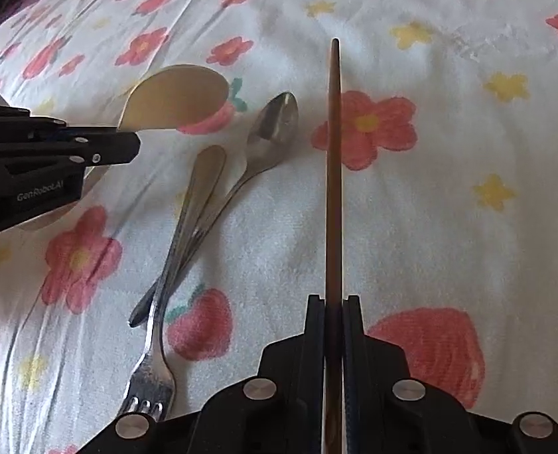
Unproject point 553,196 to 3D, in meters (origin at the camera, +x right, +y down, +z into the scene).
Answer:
(0.122, -0.013, 0.153)

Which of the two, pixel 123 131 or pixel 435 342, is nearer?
pixel 435 342

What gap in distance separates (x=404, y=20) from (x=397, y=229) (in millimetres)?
164

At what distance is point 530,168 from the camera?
163mm

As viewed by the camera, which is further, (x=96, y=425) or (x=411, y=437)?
(x=96, y=425)

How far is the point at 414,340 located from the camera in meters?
0.146

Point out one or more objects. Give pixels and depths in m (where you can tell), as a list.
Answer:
- chopstick [333, 172]
- flowered cloth [501, 172]: 0.168 m

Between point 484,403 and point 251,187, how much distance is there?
147 mm

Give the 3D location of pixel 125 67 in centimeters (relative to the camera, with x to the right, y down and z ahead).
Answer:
(-14.1, -13.8, 32.7)

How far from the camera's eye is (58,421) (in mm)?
175

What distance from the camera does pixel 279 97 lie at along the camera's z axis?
0.211 m

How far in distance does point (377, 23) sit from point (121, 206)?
0.676 feet

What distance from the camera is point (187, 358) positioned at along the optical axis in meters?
0.172

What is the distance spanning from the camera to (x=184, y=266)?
197 mm

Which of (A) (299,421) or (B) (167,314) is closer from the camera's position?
(A) (299,421)

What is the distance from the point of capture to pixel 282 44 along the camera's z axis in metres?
0.267

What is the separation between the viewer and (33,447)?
0.561ft

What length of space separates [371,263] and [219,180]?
9.5 centimetres
